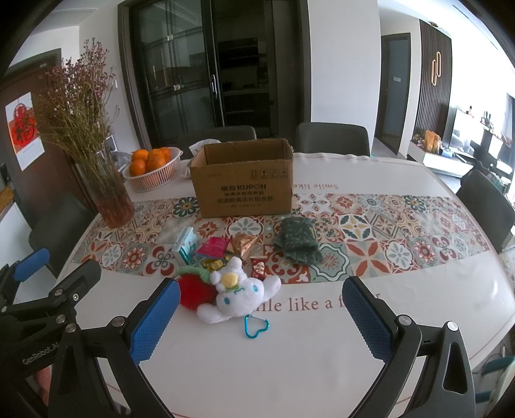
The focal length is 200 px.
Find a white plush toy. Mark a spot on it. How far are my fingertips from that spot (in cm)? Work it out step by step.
Where the fingertips would meet: at (262, 276), depth: about 12.9 cm
White plush toy: at (240, 294), depth: about 29.7 cm
Forward = object depth - fingertip depth = 29.7 - 12.9 = 16.8 cm
Right of the fingertips: about -3.3 cm
Down from the fingertips: about 7.8 cm
Total distance = sqrt(forward^2 + right^2 + down^2) = sqrt(16.8^2 + (-3.3)^2 + 7.8^2) = 18.8 cm
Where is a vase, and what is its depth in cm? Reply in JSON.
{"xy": [99, 173], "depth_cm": 40.3}
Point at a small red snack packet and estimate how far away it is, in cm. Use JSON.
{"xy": [258, 260], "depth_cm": 38.6}
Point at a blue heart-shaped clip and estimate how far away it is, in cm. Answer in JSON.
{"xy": [267, 324], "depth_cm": 30.3}
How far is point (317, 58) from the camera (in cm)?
105.3
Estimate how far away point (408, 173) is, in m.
0.658
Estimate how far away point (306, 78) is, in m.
1.182
